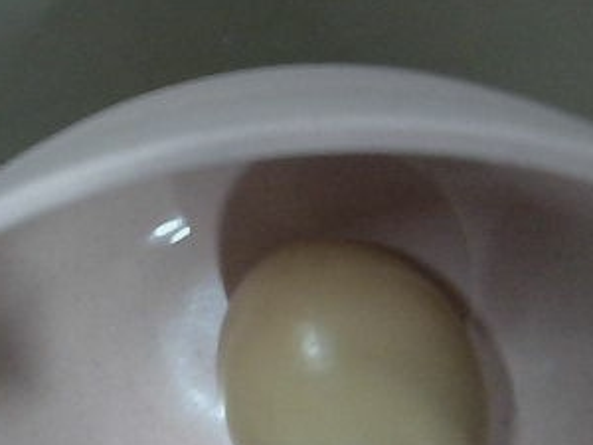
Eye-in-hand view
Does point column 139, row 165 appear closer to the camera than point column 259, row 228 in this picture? yep
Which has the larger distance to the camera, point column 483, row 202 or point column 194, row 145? point column 483, row 202
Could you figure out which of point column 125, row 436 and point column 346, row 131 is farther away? point column 125, row 436
